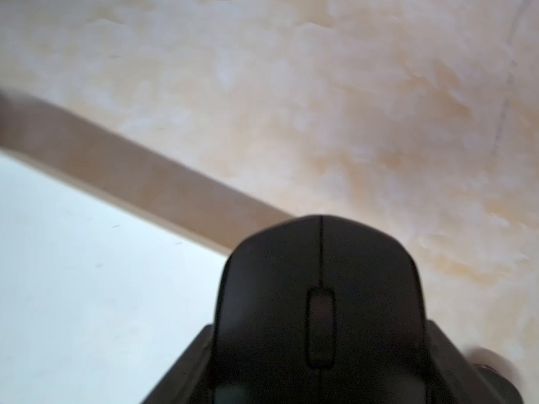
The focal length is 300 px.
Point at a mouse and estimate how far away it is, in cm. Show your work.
Location: (320, 364)
Endpoints: (213, 331), (425, 331)
Span in the image = 425 - 213 = 212 px
True span ≈ 5.2 cm
Depth = focal length · true span / span in the image = 300 · 5.2 / 212 = 7.4 cm
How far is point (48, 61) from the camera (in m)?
0.214
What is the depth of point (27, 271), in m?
0.207
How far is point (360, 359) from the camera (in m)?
0.068
